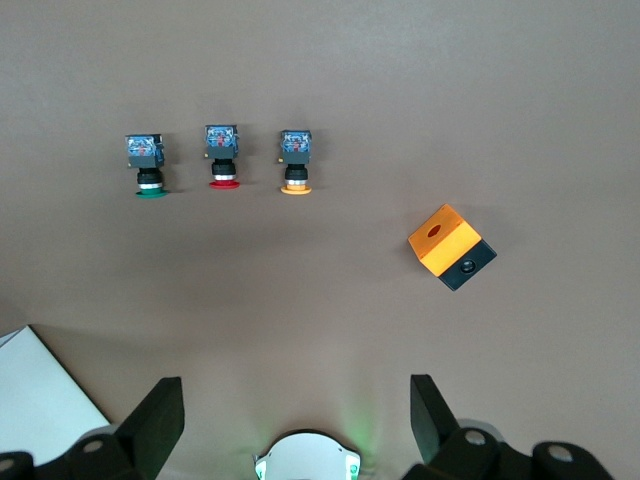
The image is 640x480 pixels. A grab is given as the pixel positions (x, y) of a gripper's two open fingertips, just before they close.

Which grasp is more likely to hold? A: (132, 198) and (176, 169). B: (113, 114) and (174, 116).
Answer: A

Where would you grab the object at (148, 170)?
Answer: [[126, 164], [172, 165]]

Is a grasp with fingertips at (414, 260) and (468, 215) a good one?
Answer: Yes

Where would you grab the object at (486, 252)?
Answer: [[425, 272], [477, 223]]

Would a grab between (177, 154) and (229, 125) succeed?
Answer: No

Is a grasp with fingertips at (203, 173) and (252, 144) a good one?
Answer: Yes

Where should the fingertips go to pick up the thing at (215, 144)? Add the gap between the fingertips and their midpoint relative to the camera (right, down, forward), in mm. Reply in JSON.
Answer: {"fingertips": [[202, 154], [246, 156]], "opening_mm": 56, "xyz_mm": [-124, -109, 491]}

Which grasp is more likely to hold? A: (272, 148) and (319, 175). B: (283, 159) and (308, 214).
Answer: A

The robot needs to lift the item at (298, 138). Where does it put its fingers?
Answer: [[273, 159], [317, 161]]

